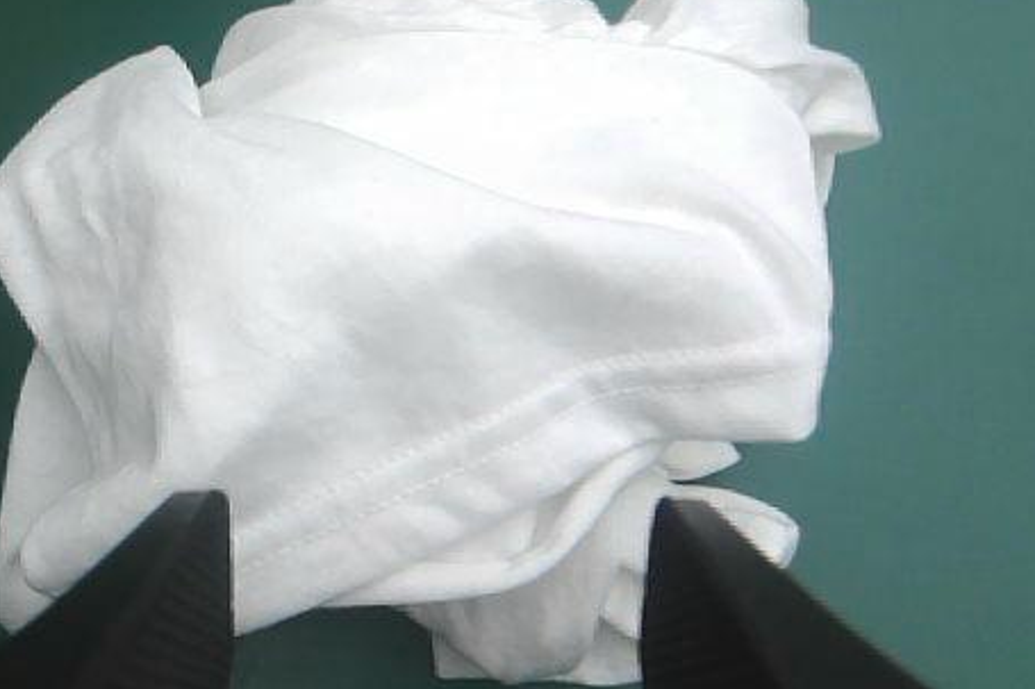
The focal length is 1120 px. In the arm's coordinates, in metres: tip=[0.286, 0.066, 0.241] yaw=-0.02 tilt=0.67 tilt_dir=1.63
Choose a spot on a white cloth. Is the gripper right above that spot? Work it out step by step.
White cloth: at (460, 274)
Spot straight below the gripper: (456, 602)
Gap right in the picture ≈ 0.001 m
Gap up in the picture ≈ 0.055 m
Picture right, in the arm's axes = (cos(yaw), sin(yaw)) = (cos(-0.02), sin(-0.02)) = (1.000, -0.020)
Picture up, in the arm's axes = (-sin(yaw), cos(yaw)) = (0.020, 1.000)
Move = gap right × picture right + gap up × picture up = 0.001 × (1.000, -0.020) + 0.055 × (0.020, 1.000) = (0.002, 0.055) m
New position = tip + move = (0.286, 0.066) + (0.002, 0.055) = (0.288, 0.121) m
Distance to move = √(0.002² + 0.055²) = 0.055 m
Lined up (within 0.02 m)? 0.055 ≥ 0.02, so no
